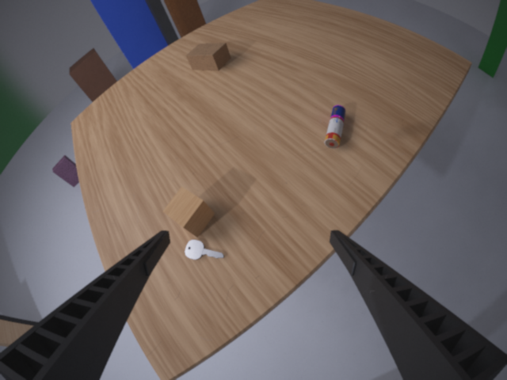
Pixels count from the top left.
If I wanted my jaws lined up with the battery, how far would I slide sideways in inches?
right by 4.7
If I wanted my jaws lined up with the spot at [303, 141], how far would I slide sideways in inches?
right by 3.1
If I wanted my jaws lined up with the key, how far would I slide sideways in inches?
left by 2.5
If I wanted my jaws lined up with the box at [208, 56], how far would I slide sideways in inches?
left by 3.4
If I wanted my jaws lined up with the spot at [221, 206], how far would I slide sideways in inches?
left by 1.5
